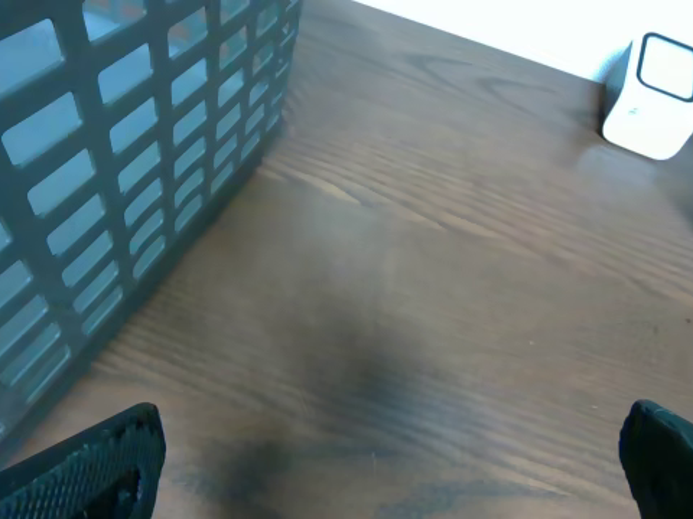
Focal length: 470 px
**What's the z-distance of the spot at pixel (478,107) from the camera?
(a) 48.7 cm
(b) 97.5 cm
(c) 24.3 cm**
(a) 48.7 cm

**How far away does the spot at pixel (399,150) sit from the point where this was shot?
(a) 9.1 cm
(b) 25.3 cm
(c) 15.2 cm
(d) 42.1 cm**
(d) 42.1 cm

**How far is the spot at pixel (462,453) to the spot at pixel (306,479)?
(a) 9.2 cm
(b) 18.2 cm**
(a) 9.2 cm

**How far apart, point to point, are the spot at pixel (282,319) and the spot at pixel (448,64)?
(a) 37.9 cm
(b) 60.4 cm**
(a) 37.9 cm

**So how far away from us is the spot at pixel (306,479) in this picture?
(a) 42.7 cm
(b) 25.2 cm
(c) 122.1 cm
(d) 72.2 cm**
(b) 25.2 cm

**If you stretched a string from the spot at pixel (510,387) straight to the spot at pixel (478,107), how long would it be?
(a) 64.0 cm
(b) 31.1 cm
(c) 15.1 cm**
(b) 31.1 cm

